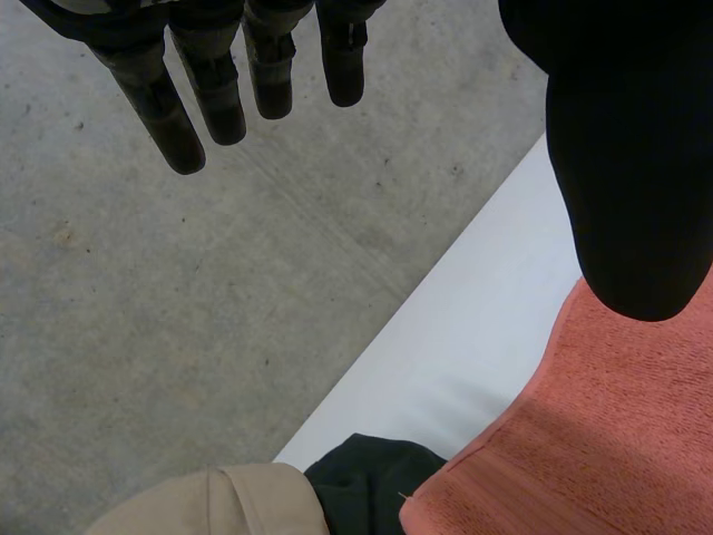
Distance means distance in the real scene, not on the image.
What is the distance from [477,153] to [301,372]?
45.1 cm

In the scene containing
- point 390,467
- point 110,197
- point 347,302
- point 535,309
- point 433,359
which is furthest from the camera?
point 347,302

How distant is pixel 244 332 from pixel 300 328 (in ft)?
0.26

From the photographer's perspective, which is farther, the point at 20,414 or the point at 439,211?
the point at 439,211

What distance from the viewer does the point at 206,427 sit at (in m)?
0.60

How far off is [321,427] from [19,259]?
0.43m

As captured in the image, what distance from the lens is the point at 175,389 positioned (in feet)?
1.94

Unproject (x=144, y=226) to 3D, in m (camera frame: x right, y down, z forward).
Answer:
(-0.284, -0.059, 0.579)

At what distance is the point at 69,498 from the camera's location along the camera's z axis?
0.56 meters

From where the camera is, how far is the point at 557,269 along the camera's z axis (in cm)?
41.1

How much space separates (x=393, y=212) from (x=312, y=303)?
18.9cm

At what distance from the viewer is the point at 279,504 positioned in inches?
10.76

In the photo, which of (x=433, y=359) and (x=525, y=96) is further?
(x=525, y=96)

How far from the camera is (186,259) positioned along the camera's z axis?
23.39 inches

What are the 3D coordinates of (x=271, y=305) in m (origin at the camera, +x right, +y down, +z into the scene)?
(-0.124, 0.050, 0.626)

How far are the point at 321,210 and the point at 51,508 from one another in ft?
1.72

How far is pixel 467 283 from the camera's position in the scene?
1.787ft

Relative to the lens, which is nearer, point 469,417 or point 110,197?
point 469,417

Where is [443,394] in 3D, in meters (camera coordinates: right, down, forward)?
(0.081, 0.115, 0.408)

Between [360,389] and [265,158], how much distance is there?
0.35m

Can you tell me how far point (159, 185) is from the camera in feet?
1.92

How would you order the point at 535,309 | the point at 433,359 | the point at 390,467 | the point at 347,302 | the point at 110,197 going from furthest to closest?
the point at 347,302 → the point at 110,197 → the point at 433,359 → the point at 535,309 → the point at 390,467

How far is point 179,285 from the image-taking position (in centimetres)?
59.2
